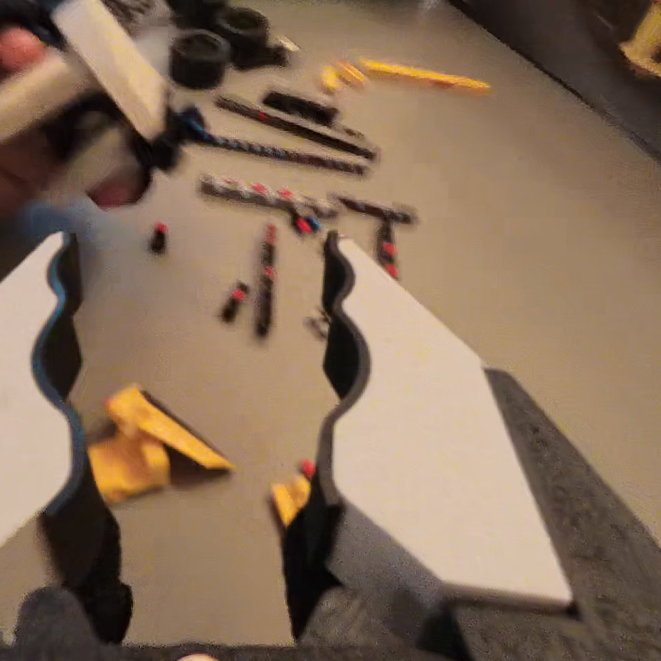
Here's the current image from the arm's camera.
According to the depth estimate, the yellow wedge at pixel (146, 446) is 21.9 centimeters from the camera.
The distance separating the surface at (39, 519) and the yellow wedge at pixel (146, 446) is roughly 16.2 centimeters.
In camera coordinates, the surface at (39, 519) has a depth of 6.4 centimeters.
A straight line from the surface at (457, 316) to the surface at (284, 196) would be 11.8 centimeters long.
